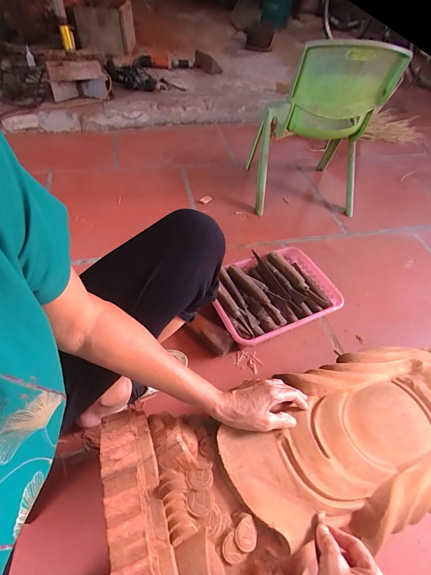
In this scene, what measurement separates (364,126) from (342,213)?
29.6 cm

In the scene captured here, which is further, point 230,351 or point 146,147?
point 146,147

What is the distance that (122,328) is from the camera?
387mm

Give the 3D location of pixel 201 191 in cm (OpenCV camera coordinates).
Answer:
(-5.4, -37.7, 116.4)

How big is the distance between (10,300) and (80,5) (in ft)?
6.915

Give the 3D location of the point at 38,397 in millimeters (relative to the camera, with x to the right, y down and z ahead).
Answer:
(-163, 101, 271)

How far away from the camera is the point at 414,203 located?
1191mm

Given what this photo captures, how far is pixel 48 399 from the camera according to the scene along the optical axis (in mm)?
286

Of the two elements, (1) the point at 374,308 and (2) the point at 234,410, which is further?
(1) the point at 374,308

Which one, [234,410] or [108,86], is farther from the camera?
[108,86]

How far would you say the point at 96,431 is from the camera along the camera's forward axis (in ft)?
1.916

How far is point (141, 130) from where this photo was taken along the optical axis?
1331mm

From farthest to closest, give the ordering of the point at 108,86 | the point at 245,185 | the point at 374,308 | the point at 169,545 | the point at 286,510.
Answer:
the point at 108,86, the point at 245,185, the point at 374,308, the point at 286,510, the point at 169,545

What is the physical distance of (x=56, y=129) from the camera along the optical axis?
1280 mm

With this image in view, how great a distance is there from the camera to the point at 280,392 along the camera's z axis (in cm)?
43.9

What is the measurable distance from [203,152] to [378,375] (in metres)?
1.125

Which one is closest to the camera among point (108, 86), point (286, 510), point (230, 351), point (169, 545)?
point (169, 545)

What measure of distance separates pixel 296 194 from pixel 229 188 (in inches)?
10.32

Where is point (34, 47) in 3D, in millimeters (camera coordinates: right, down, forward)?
(-1005, -1333, 1642)

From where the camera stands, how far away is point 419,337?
796 mm

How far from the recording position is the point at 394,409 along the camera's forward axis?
0.476 meters

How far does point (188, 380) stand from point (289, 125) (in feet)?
2.901

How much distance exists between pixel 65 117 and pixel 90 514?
1.425 meters
